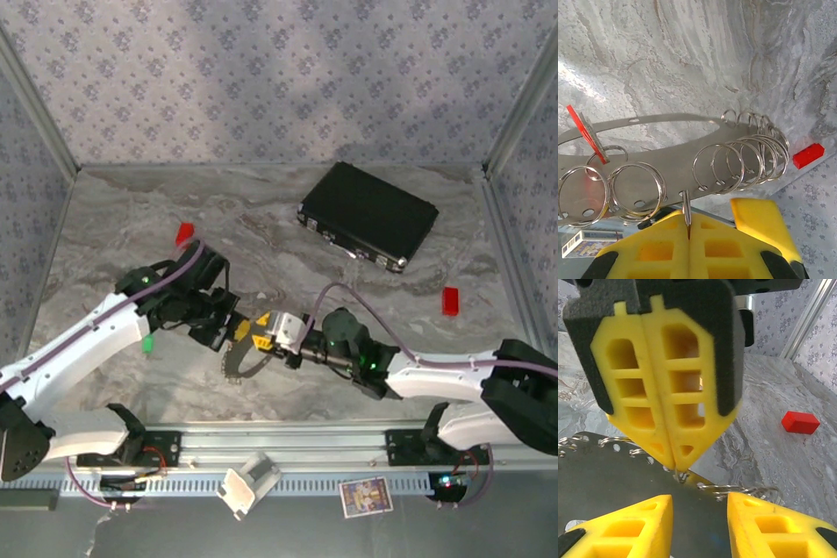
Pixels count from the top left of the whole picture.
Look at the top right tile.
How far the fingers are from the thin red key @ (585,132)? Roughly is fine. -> ~18cm.
